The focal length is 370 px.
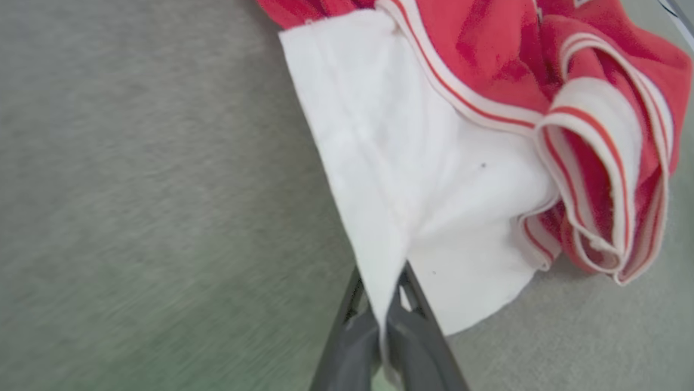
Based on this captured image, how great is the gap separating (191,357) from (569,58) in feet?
0.640

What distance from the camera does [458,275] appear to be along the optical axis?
0.152 metres

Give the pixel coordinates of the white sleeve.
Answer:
(394, 171)

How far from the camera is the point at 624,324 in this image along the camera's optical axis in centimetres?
19.3

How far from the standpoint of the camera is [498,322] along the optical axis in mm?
159

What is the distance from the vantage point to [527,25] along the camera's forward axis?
0.617 feet

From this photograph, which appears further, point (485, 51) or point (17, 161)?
point (485, 51)

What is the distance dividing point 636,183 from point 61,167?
0.216 meters

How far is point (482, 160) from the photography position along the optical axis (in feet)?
0.502

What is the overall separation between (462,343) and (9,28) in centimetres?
21.0

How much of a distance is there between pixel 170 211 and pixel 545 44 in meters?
0.190

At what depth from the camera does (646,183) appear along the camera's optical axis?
0.500ft

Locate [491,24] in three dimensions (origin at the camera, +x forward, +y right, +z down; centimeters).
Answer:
(17.0, 6.8, -8.0)

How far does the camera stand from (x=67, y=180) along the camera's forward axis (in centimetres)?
12.9

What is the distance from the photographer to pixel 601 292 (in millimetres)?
191

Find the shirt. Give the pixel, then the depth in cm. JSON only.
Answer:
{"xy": [494, 44], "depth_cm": 16.9}

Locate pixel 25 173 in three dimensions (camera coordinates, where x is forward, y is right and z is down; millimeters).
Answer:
(127, -103, -7)

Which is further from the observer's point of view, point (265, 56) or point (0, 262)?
point (265, 56)
